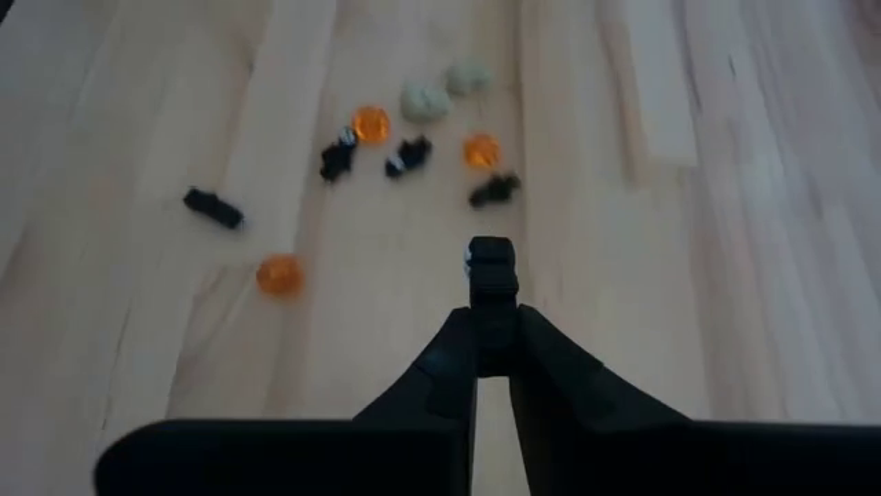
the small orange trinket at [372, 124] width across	2.3 cm
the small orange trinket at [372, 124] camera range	28.5 cm
